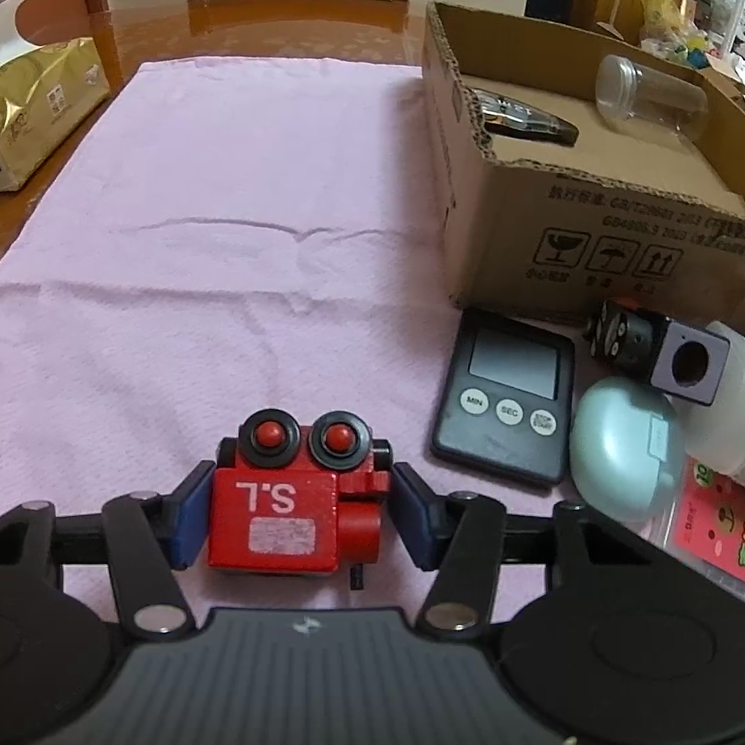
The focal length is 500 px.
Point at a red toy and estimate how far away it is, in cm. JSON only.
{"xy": [298, 497], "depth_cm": 13.0}
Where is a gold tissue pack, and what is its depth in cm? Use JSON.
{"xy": [17, 116], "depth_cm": 24.6}
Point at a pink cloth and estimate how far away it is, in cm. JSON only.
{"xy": [236, 248], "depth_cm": 22.9}
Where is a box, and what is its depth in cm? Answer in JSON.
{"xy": [709, 230], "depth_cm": 14.6}
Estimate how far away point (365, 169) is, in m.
0.265
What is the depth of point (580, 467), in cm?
15.2
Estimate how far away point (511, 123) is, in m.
0.266
